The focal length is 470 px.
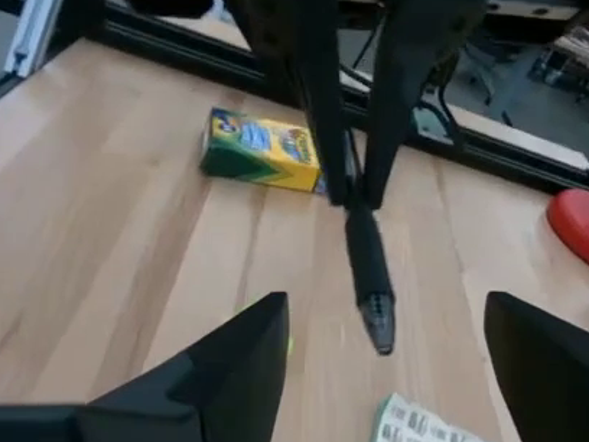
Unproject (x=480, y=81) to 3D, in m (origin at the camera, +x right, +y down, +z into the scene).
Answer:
(1.361, -1.020, 3.301)

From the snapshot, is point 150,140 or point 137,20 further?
point 137,20

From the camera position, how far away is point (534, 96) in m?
3.683

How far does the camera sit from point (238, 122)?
1.439 feet

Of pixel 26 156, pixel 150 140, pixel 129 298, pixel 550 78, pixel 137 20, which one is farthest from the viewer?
pixel 550 78

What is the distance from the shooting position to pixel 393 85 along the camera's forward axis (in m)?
0.159

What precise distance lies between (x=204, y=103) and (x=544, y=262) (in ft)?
1.307

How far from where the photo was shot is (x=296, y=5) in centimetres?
15.1

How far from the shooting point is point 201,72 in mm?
538

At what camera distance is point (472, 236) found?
1.528 feet

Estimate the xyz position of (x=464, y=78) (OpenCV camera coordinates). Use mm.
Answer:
(1258, -1051, 3347)

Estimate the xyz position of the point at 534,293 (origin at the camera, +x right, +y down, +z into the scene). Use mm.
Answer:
(232, 70, 426)

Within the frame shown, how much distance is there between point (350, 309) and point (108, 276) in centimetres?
16.7

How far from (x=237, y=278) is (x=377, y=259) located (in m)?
0.219

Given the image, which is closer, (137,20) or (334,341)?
(334,341)

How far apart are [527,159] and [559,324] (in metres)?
0.609

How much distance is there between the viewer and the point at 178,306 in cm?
30.8

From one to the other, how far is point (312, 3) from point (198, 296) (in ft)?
0.716

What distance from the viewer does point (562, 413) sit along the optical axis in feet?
0.231

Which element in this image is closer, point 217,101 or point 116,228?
point 116,228

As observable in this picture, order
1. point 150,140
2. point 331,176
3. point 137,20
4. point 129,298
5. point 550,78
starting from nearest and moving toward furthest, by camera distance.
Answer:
point 331,176 < point 129,298 < point 150,140 < point 137,20 < point 550,78

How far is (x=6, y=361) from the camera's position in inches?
10.04

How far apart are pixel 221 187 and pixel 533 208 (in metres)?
0.384
